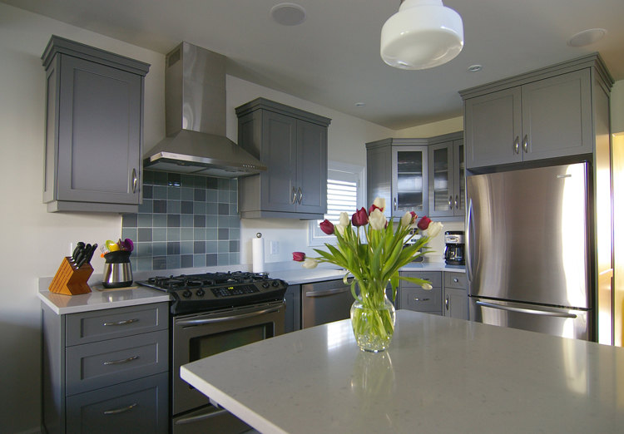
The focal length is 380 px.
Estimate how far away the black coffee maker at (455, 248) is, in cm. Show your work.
Opposite edges: (454, 230), (454, 265)
Actual size ≈ 37.5 cm
Size in the image = 265 − 230 = 35 px
Depth = focal length × actual size ÷ size in the image = 380 × 37.5 ÷ 35 = 407.1 cm
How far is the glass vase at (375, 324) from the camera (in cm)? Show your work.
Opposite edges: (383, 296), (383, 350)
Actual size ≈ 17.3 cm
Size in the image = 350 − 296 = 54 px
Depth = focal length × actual size ÷ size in the image = 380 × 17.3 ÷ 54 = 121.7 cm
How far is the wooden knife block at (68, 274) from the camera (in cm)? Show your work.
Opposite edges: (48, 289), (90, 289)
Actual size ≈ 24.1 cm
Size in the image = 90 − 48 = 42 px
Depth = focal length × actual size ÷ size in the image = 380 × 24.1 ÷ 42 = 218.0 cm
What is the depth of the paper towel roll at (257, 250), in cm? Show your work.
Opposite edges: (258, 232), (258, 273)
Actual size ≈ 34.1 cm
Size in the image = 273 − 232 = 41 px
Depth = focal length × actual size ÷ size in the image = 380 × 34.1 ÷ 41 = 316.0 cm
